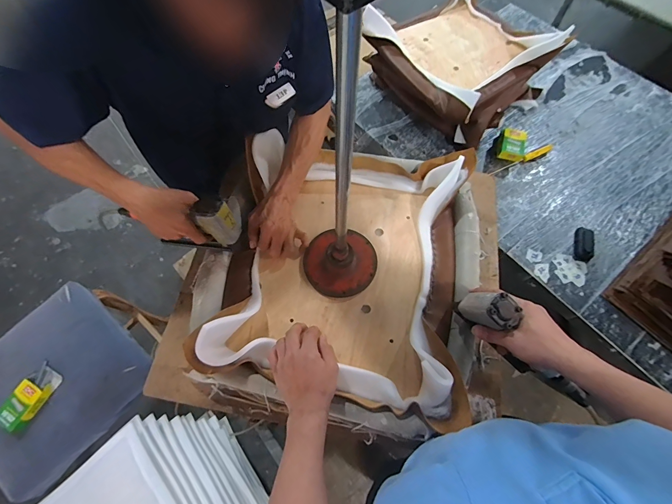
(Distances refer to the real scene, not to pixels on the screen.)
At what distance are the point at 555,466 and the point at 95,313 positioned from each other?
1.208m

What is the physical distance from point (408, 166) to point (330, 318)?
0.376 metres

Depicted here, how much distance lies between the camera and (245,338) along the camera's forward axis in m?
0.614

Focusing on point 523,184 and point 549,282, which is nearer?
point 549,282

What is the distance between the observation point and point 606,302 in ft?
3.180

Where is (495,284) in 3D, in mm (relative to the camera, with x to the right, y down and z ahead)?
(335, 69, 693)

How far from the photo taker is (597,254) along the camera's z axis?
102.0 cm

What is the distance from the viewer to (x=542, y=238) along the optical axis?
41.78 inches

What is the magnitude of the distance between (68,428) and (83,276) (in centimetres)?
126.6

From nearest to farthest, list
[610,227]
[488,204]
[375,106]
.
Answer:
[488,204] → [610,227] → [375,106]

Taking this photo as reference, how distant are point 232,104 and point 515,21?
4.925 ft

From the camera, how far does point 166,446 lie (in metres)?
0.971

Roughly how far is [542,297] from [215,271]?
962 mm

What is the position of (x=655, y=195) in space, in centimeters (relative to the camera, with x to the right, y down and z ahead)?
(106.9, -18.8, 110.2)

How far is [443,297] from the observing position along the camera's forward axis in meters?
0.630

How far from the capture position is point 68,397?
36.81 inches

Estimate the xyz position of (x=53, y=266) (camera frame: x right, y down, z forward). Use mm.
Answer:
(-1610, 82, 1875)

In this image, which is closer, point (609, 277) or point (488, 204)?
point (488, 204)

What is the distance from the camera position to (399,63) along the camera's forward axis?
111.7 cm

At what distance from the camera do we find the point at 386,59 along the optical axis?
1154 mm

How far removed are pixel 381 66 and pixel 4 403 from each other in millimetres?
1588

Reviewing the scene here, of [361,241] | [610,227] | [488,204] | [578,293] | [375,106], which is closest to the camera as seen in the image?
[361,241]
